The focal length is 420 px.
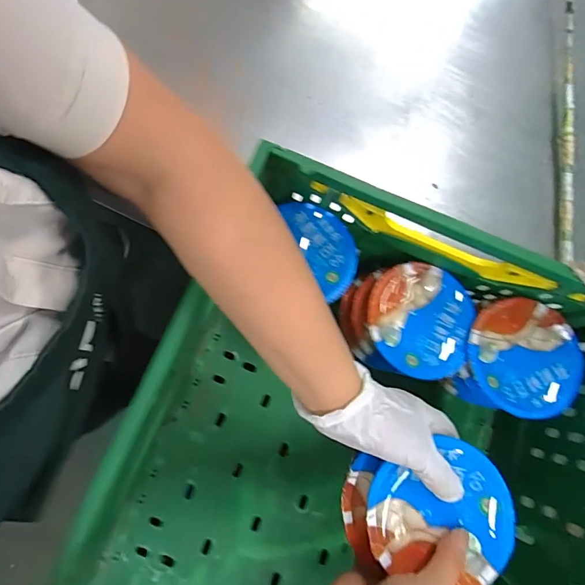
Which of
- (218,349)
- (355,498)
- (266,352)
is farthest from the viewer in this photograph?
(218,349)

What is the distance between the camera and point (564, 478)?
1.457ft

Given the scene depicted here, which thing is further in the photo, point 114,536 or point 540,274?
point 114,536

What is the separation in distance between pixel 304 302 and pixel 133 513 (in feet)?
1.209

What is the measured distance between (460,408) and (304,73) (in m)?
0.590

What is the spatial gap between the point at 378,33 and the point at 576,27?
0.286m

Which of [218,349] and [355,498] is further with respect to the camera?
[218,349]

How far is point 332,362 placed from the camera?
31.0 centimetres

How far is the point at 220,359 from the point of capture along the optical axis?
53.5cm

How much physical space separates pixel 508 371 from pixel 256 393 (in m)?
0.280

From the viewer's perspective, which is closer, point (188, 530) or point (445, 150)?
point (188, 530)

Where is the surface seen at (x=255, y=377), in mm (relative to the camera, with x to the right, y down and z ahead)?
(-50, 104, 539)

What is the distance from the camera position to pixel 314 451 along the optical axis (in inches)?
21.01

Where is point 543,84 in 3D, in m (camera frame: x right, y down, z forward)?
(0.370, -0.312, 0.625)

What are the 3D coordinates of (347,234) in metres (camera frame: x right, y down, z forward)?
(0.058, -0.065, 0.459)

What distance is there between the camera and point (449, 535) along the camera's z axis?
36.5 cm

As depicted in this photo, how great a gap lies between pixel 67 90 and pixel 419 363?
1.291 feet

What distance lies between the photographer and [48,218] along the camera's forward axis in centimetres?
20.8

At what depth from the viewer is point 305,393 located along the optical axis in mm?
331

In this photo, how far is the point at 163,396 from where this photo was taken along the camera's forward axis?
1.481 feet

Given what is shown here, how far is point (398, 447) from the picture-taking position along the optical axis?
329mm

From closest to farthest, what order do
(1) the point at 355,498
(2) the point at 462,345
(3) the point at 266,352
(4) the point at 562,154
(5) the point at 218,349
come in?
(3) the point at 266,352
(1) the point at 355,498
(2) the point at 462,345
(5) the point at 218,349
(4) the point at 562,154

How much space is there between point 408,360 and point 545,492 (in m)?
0.176
